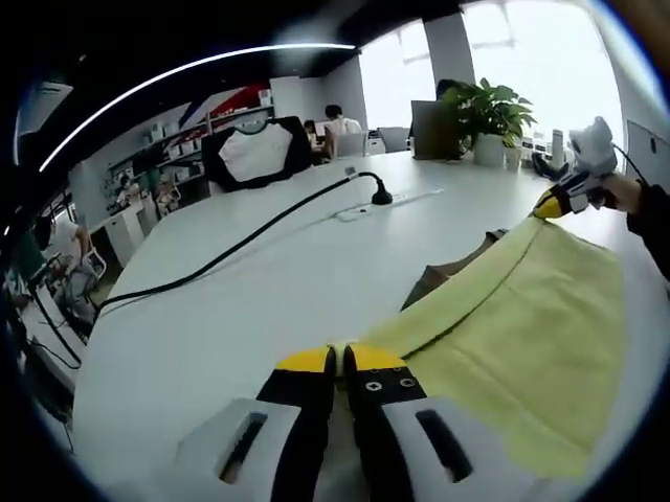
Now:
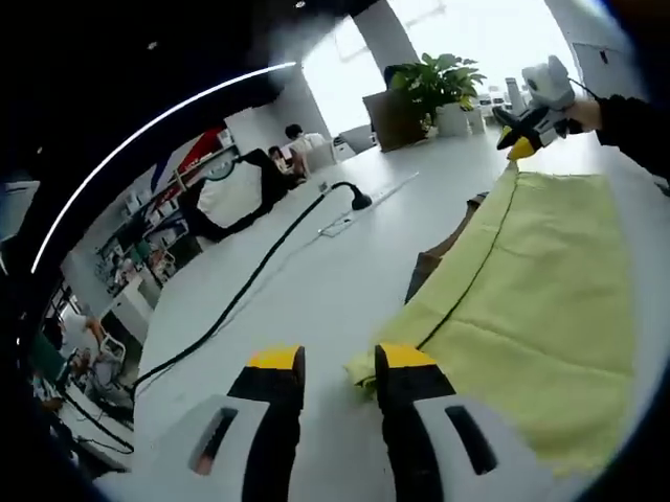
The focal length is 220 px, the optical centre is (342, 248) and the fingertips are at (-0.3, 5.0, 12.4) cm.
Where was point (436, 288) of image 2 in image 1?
[435, 305]
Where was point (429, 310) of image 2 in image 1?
[423, 324]
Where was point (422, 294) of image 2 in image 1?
[420, 306]
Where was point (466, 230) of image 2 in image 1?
[478, 260]
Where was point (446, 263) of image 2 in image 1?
[451, 284]
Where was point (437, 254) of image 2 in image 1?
[445, 272]
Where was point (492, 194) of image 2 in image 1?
[512, 233]
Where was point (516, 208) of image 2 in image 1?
[532, 256]
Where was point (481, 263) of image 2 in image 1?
[484, 296]
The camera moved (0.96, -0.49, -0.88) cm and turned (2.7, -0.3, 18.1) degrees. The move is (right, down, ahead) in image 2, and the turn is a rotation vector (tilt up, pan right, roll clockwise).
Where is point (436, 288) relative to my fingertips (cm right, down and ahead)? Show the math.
In image 1: (435, 305)
Lens distortion: too large to triangulate
Depth ≈ 15.9 cm
Right of the camera ≈ 7.3 cm
Down from the camera ≈ 3.1 cm
From the fingertips = (right, down, depth) - fingertips = (7.3, 3.1, 15.9) - (-0.3, 5.0, 12.4) = (7.6, -1.9, 3.5) cm
Between the fingers? no
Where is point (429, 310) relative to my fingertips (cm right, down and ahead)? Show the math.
In image 1: (423, 324)
Lens distortion: too large to triangulate
Depth ≈ 14.4 cm
Right of the camera ≈ 6.2 cm
Down from the camera ≈ 4.4 cm
From the fingertips = (right, down, depth) - fingertips = (6.2, 4.4, 14.4) - (-0.3, 5.0, 12.4) = (6.5, -0.6, 2.0) cm
Between the fingers? no
